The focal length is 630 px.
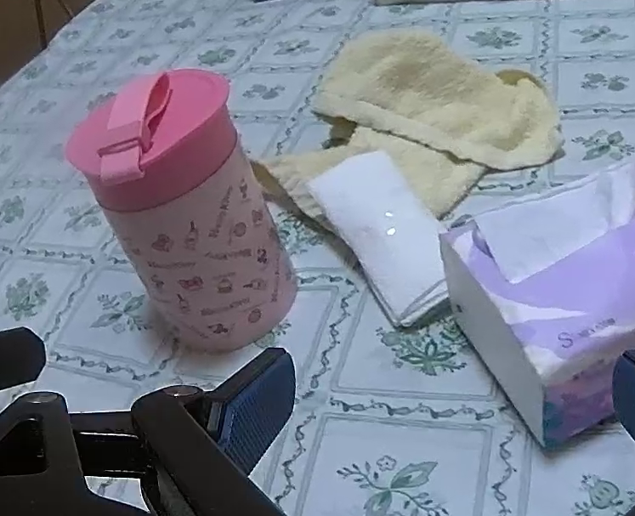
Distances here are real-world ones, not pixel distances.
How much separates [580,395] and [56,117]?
1.959 ft

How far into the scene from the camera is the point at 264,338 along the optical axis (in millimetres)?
357

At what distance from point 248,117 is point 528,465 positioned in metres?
0.38

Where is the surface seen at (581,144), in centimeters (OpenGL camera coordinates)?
(17.6, 7.6, -39.9)

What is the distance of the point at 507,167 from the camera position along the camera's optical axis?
0.40 m

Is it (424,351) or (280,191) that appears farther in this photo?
(280,191)

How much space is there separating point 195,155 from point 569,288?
0.565 ft

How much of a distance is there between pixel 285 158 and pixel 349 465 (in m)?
0.22

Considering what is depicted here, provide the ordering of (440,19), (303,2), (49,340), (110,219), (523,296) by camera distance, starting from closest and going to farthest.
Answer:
(523,296) < (110,219) < (49,340) < (440,19) < (303,2)

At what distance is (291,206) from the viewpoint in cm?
43.7

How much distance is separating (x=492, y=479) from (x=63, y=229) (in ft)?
1.24

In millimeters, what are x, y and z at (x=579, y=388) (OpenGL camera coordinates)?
(99, -52, -228)

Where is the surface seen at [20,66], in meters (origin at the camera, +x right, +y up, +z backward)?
(-0.863, 0.507, -1.608)

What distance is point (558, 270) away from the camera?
0.785 feet

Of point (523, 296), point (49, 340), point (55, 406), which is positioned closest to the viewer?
point (55, 406)

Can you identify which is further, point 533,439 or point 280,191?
point 280,191

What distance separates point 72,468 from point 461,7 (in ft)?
2.01

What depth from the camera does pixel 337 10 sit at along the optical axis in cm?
66.1

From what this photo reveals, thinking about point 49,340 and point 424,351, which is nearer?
point 424,351

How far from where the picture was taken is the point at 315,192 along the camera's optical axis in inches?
14.83

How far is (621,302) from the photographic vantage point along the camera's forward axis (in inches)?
8.79

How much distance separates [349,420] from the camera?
30.1 centimetres

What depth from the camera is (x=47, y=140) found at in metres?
0.60
